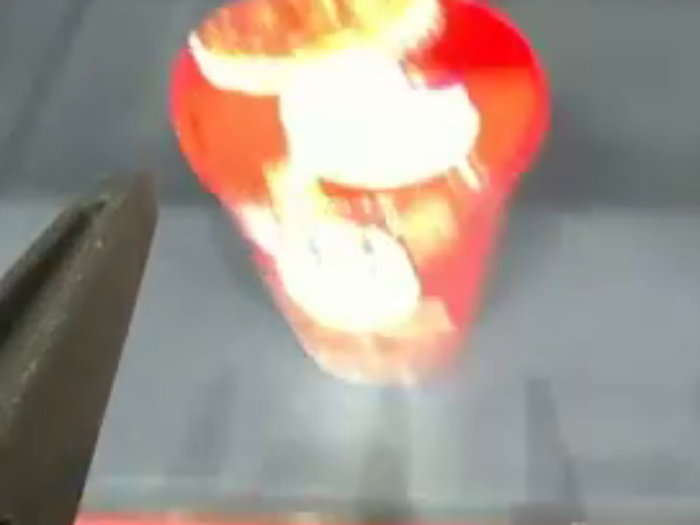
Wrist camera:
- measured depth of the spot at (636, 63) (centimeters): 40.3
- the spot at (104, 217) z distance from camera (centimeters): 10.8
- d(the spot at (227, 281), the spot at (281, 428)) (centimeters): 6.7
